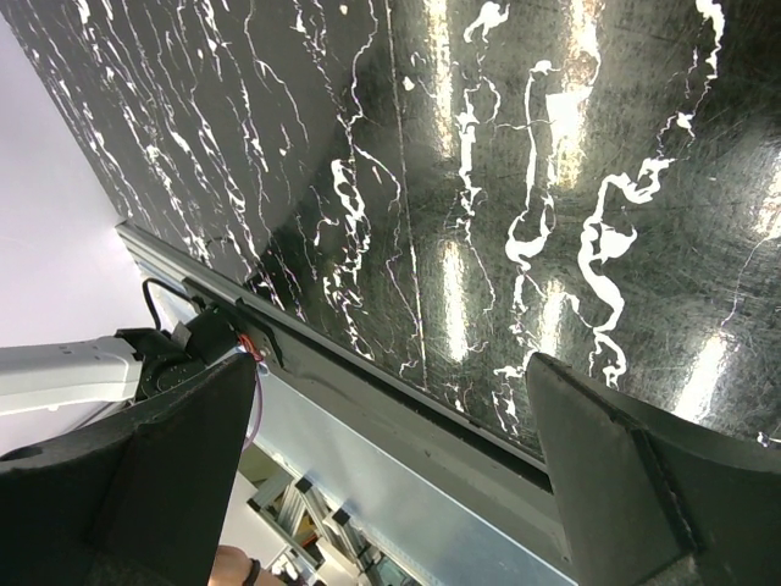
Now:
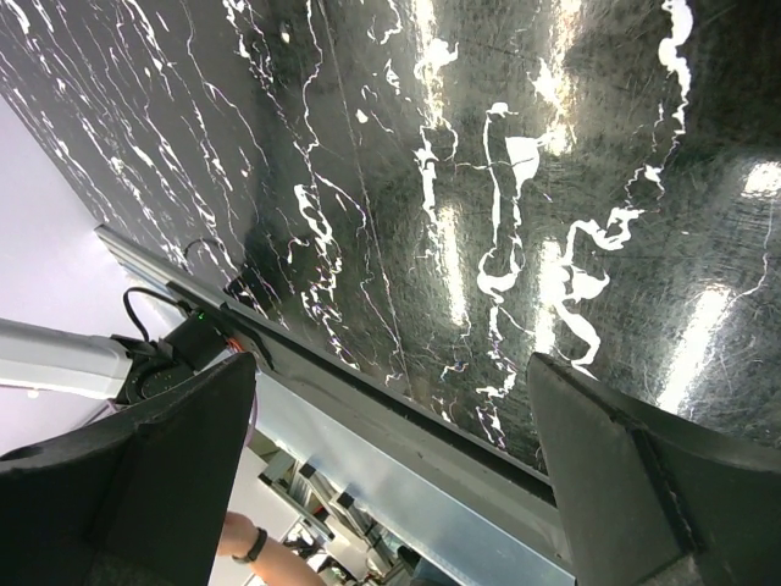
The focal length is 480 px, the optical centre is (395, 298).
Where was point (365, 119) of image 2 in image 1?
[411, 86]
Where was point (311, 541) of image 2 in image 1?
[296, 575]
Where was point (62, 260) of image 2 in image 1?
[81, 253]
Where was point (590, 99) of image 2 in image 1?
[629, 51]
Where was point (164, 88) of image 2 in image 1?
[214, 69]
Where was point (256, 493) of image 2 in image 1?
[245, 519]
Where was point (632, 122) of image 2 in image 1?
[668, 70]
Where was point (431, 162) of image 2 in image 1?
[471, 126]
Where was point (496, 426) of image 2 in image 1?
[510, 412]
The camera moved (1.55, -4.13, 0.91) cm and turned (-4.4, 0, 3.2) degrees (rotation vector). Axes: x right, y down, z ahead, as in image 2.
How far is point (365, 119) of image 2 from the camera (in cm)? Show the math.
Same point in image 1: (411, 86)
Lens distortion: small
Without the rotation = (411, 86) rotated by (4.4, 0, -3.2) degrees = (398, 40)
Shift in y = 40 - 119 = -79 px
Pixels from centre = 40 - 298 = -258 px
Depth = (focal length * move down - pixels from centre * move ahead) / shift = (480 * (-4.13) - (-258) * 0.91) / (-79) = (-1982.4 - (-234.78)) / (-79) = -1747.62 / (-79) = 22.1 cm
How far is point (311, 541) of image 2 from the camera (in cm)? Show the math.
Same point in image 1: (296, 575)
Lens distortion: small
Without the rotation = (296, 575) rotated by (4.4, 0, -3.2) degrees = (314, 533)
Shift in y = 533 - 541 = -8 px, too small to triangulate
Depth by eye ≈ 260.0 cm
